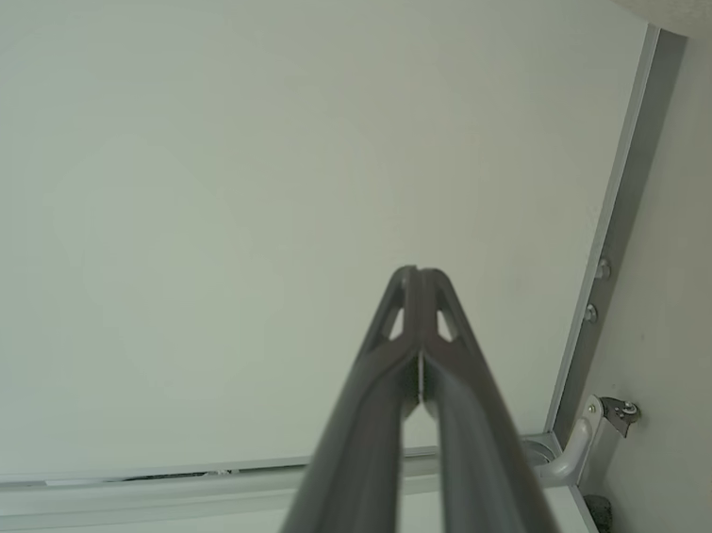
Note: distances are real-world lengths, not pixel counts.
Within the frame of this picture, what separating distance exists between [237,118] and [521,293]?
54.7cm

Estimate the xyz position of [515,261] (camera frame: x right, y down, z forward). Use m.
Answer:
(0.273, -0.008, 0.772)

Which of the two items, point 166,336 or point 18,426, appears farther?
point 18,426

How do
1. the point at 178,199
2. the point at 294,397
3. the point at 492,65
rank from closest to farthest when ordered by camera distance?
1. the point at 492,65
2. the point at 178,199
3. the point at 294,397

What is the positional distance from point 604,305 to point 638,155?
302mm

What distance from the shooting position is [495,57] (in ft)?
1.976

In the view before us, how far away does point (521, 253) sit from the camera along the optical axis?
2.509 feet

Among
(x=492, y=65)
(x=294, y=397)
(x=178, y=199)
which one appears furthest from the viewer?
(x=294, y=397)

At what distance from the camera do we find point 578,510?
2.722 ft

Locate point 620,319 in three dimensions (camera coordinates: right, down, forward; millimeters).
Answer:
(487, 100, 817)

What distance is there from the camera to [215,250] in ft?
2.433

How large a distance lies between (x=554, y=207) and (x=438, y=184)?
199mm

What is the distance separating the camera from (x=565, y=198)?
712 millimetres

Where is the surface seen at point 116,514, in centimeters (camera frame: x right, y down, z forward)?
(-42.8, 44.6, 88.6)

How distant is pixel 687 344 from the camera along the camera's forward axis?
2.122ft

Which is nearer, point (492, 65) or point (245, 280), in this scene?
point (492, 65)

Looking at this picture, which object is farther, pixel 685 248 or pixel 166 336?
pixel 166 336

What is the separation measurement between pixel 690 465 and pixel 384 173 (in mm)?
634

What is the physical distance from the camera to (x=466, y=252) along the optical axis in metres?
0.760

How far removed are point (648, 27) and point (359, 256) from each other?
53.3cm

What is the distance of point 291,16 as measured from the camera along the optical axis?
0.580m

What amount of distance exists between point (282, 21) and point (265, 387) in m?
0.623

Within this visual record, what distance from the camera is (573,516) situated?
81.8 centimetres
